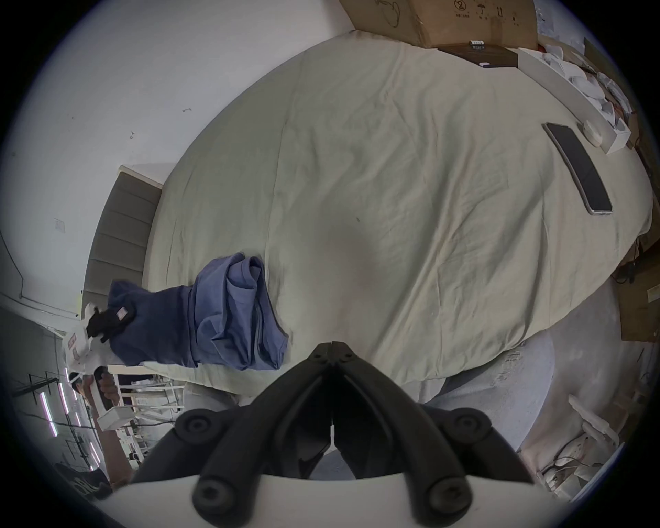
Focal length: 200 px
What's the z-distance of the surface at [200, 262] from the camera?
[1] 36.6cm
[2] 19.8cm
1

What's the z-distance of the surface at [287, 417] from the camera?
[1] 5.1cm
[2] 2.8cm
1

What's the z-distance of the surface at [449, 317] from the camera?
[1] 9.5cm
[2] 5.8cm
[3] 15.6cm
3

